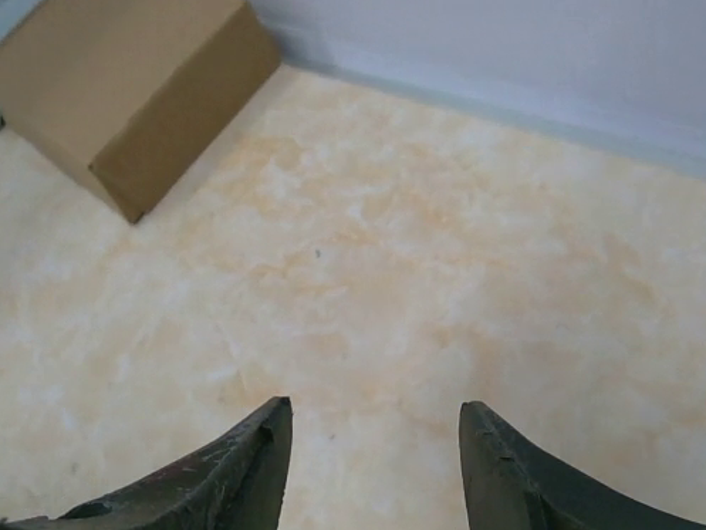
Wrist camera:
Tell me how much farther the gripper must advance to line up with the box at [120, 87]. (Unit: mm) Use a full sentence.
Measured along the approach axis, the fingertips are short of the box at [120, 87] by 366 mm.
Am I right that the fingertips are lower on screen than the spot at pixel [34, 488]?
No.
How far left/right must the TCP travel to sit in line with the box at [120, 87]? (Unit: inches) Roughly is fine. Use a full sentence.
The side offset from the fingertips to the box at [120, 87] works out to 8 in left.
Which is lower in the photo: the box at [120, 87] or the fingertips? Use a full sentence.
In the photo, the fingertips appear lower than the box at [120, 87].
